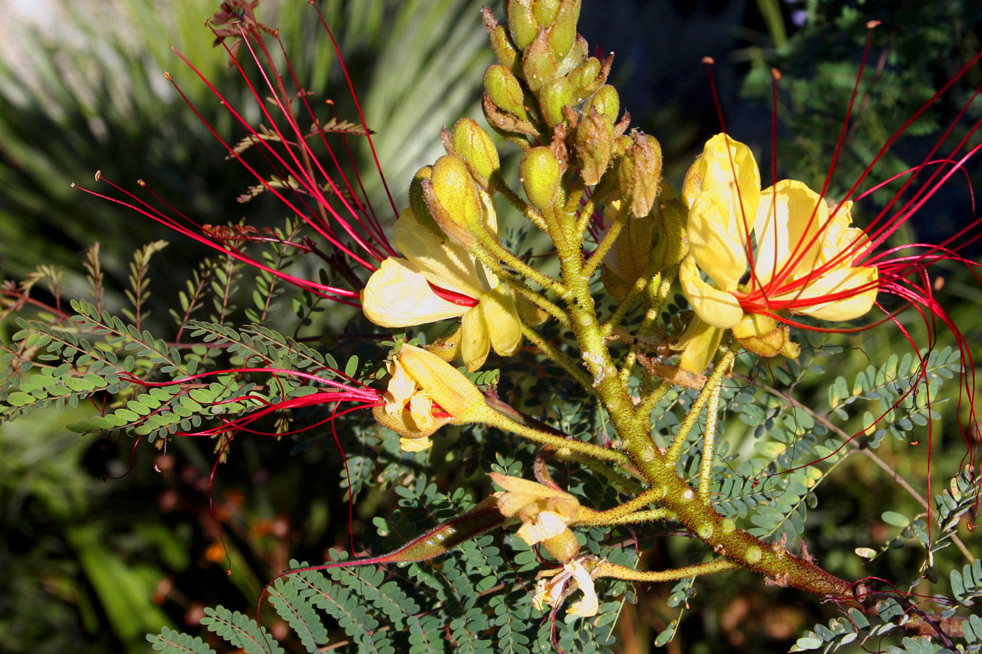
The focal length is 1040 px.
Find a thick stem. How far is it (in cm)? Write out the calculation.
Location: (659, 465)
Edge pixels: (548, 222), (847, 600)
Span in the image = √((847 - 548)² + (600 - 222)²) = 482 px
Real span ≈ 10.2 cm
Depth = focal length · real span / span in the image = 1040 · 10.2 / 482 = 22.0 cm
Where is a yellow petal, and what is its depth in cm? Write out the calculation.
Location: (788, 231)
Edge pixels: (779, 283), (796, 181)
Span in the image = √((796 - 779)² + (283 - 181)²) = 103 px
Real span ≈ 2.3 cm
Depth = focal length · real span / span in the image = 1040 · 2.3 / 103 = 23.2 cm
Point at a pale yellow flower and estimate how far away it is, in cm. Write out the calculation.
Location: (766, 252)
Edge pixels: (690, 196), (861, 314)
Span in the image = √((861 - 690)² + (314 - 196)²) = 208 px
Real span ≈ 4.4 cm
Depth = focal length · real span / span in the image = 1040 · 4.4 / 208 = 22.0 cm
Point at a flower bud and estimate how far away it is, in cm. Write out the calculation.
Location: (453, 198)
Edge pixels: (443, 156), (465, 245)
Span in the image = √((465 - 443)² + (245 - 156)²) = 92 px
Real span ≈ 1.9 cm
Depth = focal length · real span / span in the image = 1040 · 1.9 / 92 = 21.5 cm
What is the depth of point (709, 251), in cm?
20.8
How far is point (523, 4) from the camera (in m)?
0.215
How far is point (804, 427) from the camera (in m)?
0.265
